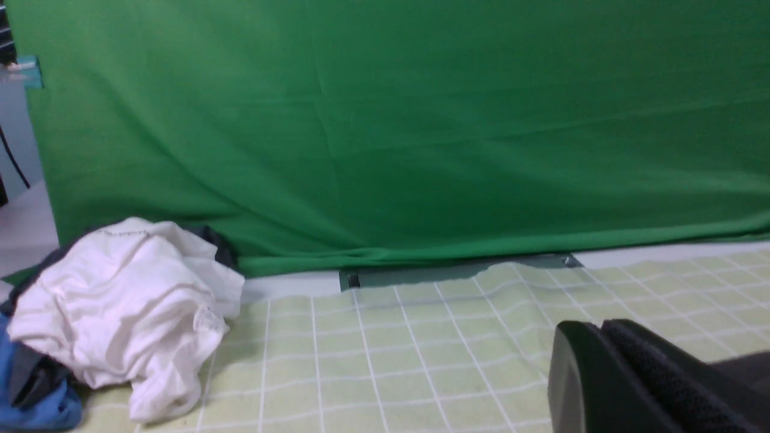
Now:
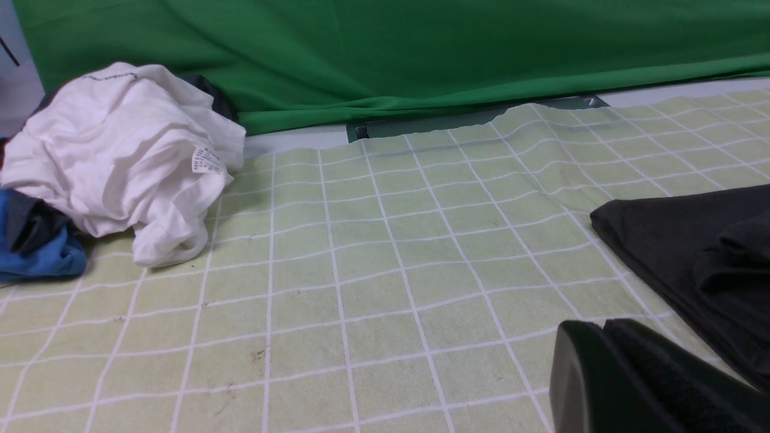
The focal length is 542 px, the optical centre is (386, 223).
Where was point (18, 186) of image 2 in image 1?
[26, 339]
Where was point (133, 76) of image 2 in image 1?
[146, 233]
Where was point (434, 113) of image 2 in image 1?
[421, 265]
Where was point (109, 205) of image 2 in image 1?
[110, 360]
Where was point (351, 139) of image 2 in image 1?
[343, 288]
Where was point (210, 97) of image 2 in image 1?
[214, 248]
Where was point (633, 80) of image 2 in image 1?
[604, 241]
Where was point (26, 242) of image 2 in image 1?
[27, 396]
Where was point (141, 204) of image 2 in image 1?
[141, 359]
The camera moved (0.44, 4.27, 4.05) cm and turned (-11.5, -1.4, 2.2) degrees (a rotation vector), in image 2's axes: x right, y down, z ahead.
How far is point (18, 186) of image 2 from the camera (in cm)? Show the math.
In image 1: (26, 339)
Lens distortion: small
Corrected for the turn = (26, 339) rotated by (11.5, 1.4, -2.2) degrees = (56, 240)
Shift in y = 240 − 186 = 54 px
Pixels from centre = 240 − 223 = 17 px
Depth = (focal length × move down − pixels from centre × move ahead) ÷ shift = (542 × 4.27 − 17 × 4.05) ÷ 54 = (2314.34 − 68.85) ÷ 54 = 2245.49 ÷ 54 = 41.6 cm
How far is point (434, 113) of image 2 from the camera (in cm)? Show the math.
In image 1: (421, 265)
Lens distortion: small
Corrected for the turn = (421, 265) rotated by (11.5, 1.4, -2.2) degrees = (434, 154)
Shift in y = 154 − 113 = 41 px
Pixels from centre = 154 − 223 = -69 px
Depth = (focal length × move down − pixels from centre × move ahead) ÷ shift = (542 × 4.27 − (-69) × 4.05) ÷ 41 = (2314.34 − (-279.45)) ÷ 41 = 2593.79 ÷ 41 = 63.3 cm
